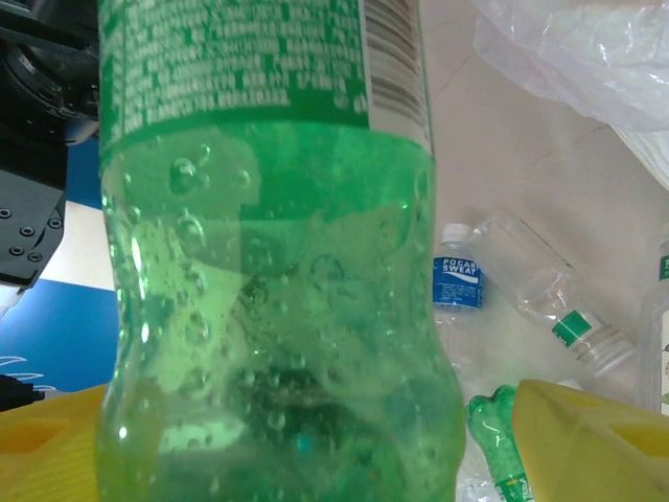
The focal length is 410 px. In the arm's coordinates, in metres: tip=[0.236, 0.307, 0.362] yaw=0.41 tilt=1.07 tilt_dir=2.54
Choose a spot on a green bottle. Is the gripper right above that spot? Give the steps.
Green bottle: pixel (284, 373)
Spot straight below the gripper: (338, 398)
Offset right in the picture ≈ 0.018 m, ignoring height (the point only appears left of the landing spot because of the viewpoint)
Offset up in the picture ≈ 0.002 m
Picture right, in the arm's axes = (cos(yaw), sin(yaw)) = (cos(0.41), sin(0.41)) = (0.917, 0.399)
Picture up, in the arm's axes = (-sin(yaw), cos(yaw)) = (-0.399, 0.917)
Move = offset right × picture right + offset up × picture up = 0.018 × (0.917, 0.399) + 0.002 × (-0.399, 0.917) = (0.016, 0.009) m
Goal = tip + move = (0.236, 0.307) + (0.016, 0.009) = (0.252, 0.316) m
Length of the move = √(0.016² + 0.009²) = 0.018 m
Lined up (within 0.02 m)? 0.018 < 0.02, so yes
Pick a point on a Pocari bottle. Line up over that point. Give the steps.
Pocari bottle: pixel (456, 274)
Spot straight below the gripper: (338, 398)
Offset right in the picture ≈ -0.116 m, ignoring height (the point only appears right of the landing spot because of the viewpoint)
Offset up in the picture ≈ 0.126 m
Picture right, in the arm's axes = (cos(yaw), sin(yaw)) = (cos(0.41), sin(0.41)) = (0.917, 0.399)
Picture up, in the arm's axes = (-sin(yaw), cos(yaw)) = (-0.399, 0.917)
Move = offset right × picture right + offset up × picture up = -0.116 × (0.917, 0.399) + 0.126 × (-0.399, 0.917) = (-0.157, 0.069) m
Goal = tip + move = (0.236, 0.307) + (-0.157, 0.069) = (0.079, 0.376) m
Length of the move = √((-0.157)² + 0.069²) = 0.171 m
Already lined up (within 0.02 m)? 0.171 ≥ 0.02, so no
